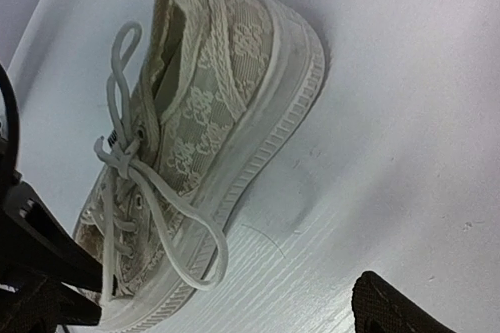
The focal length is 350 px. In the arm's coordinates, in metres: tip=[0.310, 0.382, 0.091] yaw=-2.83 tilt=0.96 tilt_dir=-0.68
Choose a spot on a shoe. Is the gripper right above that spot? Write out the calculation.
Shoe: at (231, 74)
Where the gripper would land: (320, 260)
Gap right in the image ≈ -0.013 m
Gap up in the image ≈ 0.085 m
Image right, in the arm's axes = (cos(yaw), sin(yaw)) = (cos(-2.83), sin(-2.83)) = (-0.952, -0.307)
Image up, in the arm's axes = (-sin(yaw), cos(yaw)) = (0.307, -0.952)
Move = gap right * image right + gap up * image up = -0.013 * (-0.952, -0.307) + 0.085 * (0.307, -0.952) = (0.038, -0.077) m
Goal = tip + move = (0.310, 0.382) + (0.038, -0.077) = (0.348, 0.305) m
Distance to move = sqrt(0.038^2 + (-0.077)^2) = 0.086 m
Lined up (within 0.02 m)? 0.086 >= 0.02, so no
